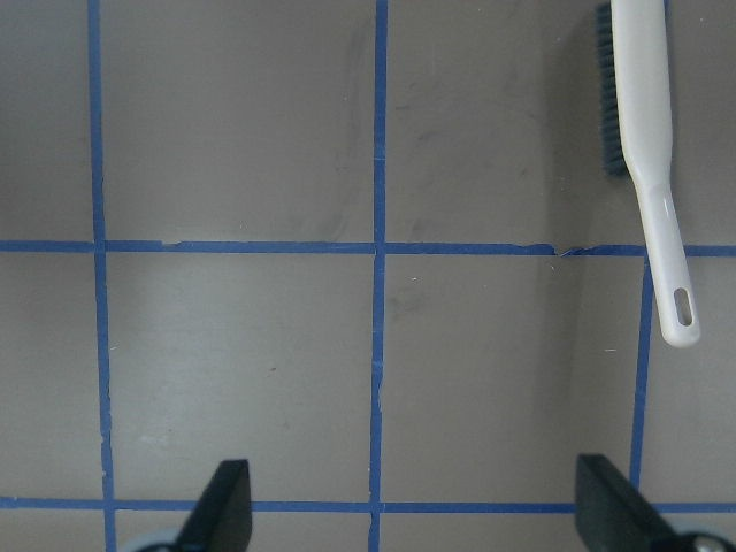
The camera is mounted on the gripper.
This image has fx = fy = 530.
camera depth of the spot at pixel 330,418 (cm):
48.4
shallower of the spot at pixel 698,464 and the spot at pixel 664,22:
spot at pixel 664,22
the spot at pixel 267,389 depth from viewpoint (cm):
48.1
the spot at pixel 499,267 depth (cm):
47.1
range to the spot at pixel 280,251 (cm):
46.8
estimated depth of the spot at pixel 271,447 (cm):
48.7
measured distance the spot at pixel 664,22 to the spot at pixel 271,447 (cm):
48.1
